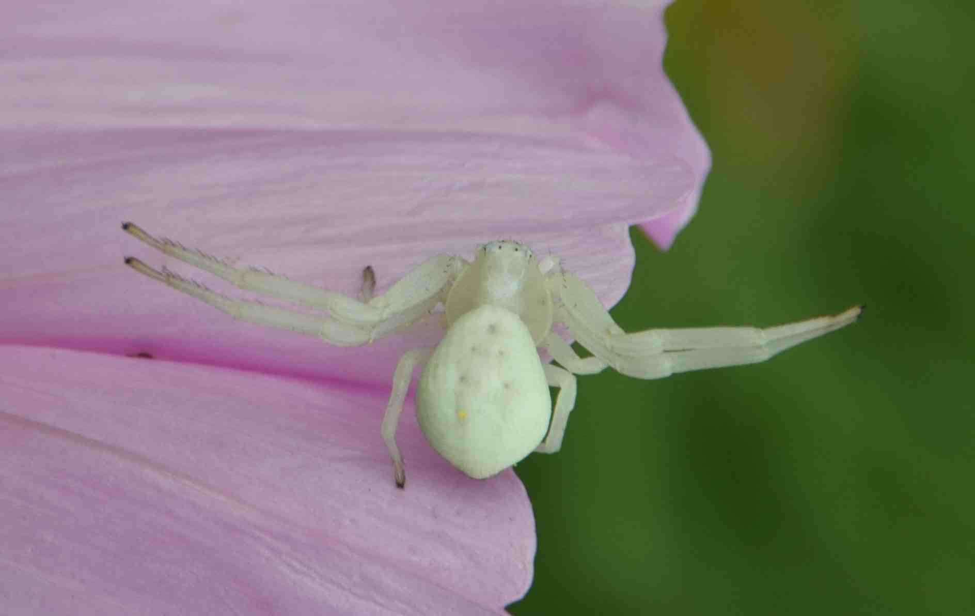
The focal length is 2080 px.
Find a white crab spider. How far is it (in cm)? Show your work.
Location: (485, 345)
Opposite edges: (128, 263), (847, 322)
Span in pixels = √((847 - 128)² + (322 - 263)²) = 721 px
Actual span ≈ 2.3 cm
Distance = focal length × actual span / span in pixels = 2080 × 2.3 / 721 = 6.6 cm
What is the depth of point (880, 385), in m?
0.084
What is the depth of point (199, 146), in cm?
6.5
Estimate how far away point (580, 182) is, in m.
0.066
